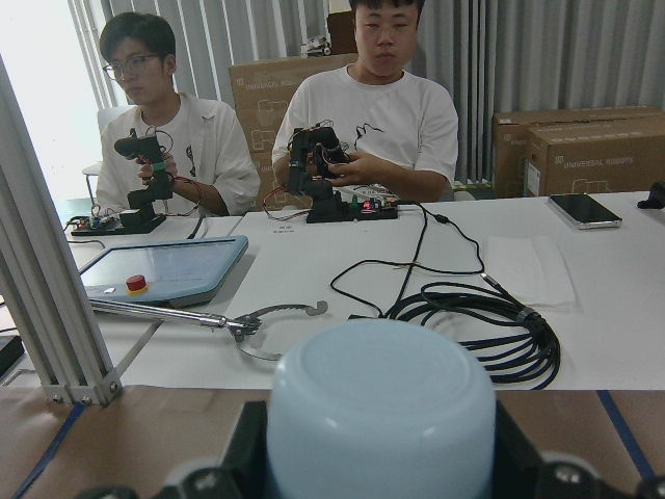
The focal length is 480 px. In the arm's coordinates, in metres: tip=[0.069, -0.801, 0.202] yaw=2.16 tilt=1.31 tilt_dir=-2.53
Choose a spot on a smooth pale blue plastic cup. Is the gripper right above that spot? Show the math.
Smooth pale blue plastic cup: pixel (381, 408)
Going straight down, the gripper lands at: (370, 423)
Error right in the picture: about 0.003 m
Error up in the picture: about -0.039 m, ignoring height (the point only appears above the landing spot because of the viewpoint)
Picture right, in the arm's axes = (cos(yaw), sin(yaw)) = (cos(2.16), sin(2.16)) = (-0.556, 0.831)
Picture up, in the arm's axes = (-sin(yaw), cos(yaw)) = (-0.831, -0.556)
Move = error right * picture right + error up * picture up = 0.003 * (-0.556, 0.831) + (-0.039) * (-0.831, -0.556) = (0.031, 0.024) m
New position = tip + move = (0.069, -0.801) + (0.031, 0.024) = (0.100, -0.777) m
Length of the move = sqrt(0.031^2 + 0.024^2) = 0.039 m
Lined up (within 0.02 m)? 0.039 >= 0.02, so no
